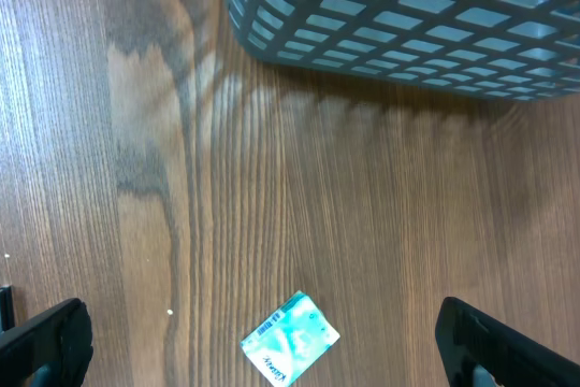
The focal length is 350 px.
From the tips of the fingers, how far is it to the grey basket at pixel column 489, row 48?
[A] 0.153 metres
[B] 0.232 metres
B
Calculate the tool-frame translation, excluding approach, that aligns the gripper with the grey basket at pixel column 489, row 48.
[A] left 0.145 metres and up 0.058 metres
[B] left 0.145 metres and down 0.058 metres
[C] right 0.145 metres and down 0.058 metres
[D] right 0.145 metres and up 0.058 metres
D
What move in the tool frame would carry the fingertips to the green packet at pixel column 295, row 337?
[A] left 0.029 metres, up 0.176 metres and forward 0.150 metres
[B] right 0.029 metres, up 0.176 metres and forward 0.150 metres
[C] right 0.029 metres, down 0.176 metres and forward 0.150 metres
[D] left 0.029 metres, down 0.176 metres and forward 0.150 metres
C
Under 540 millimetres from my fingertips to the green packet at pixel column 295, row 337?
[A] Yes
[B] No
A
